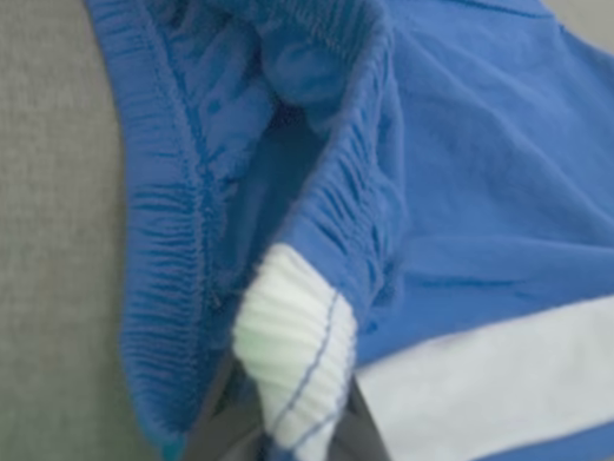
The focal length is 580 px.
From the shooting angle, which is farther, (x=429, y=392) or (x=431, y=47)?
(x=431, y=47)

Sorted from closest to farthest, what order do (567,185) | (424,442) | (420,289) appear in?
(424,442)
(420,289)
(567,185)

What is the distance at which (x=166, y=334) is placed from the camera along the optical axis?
116 mm

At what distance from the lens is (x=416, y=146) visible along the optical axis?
7.10 inches

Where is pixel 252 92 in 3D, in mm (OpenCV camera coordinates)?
(-15, -36, 155)

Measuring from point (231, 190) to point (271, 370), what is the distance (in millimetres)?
71

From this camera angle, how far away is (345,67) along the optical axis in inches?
5.84

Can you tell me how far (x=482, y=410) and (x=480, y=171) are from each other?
0.257 feet

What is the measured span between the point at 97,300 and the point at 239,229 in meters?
0.038

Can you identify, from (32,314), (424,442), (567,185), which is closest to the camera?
(32,314)

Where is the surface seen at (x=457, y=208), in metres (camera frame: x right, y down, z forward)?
(0.044, -0.006, 0.176)

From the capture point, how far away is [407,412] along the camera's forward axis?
0.131 meters

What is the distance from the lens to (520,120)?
0.716 feet

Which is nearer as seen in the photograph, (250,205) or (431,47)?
(250,205)

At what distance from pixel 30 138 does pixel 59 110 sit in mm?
11

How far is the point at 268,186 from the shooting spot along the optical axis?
14.5cm

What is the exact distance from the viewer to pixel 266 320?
0.270ft

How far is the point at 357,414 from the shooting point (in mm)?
79

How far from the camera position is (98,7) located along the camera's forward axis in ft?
0.499

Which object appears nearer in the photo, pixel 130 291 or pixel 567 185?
pixel 130 291

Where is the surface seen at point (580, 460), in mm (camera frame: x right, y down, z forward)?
(74, 62, 155)

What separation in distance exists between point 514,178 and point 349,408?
130mm
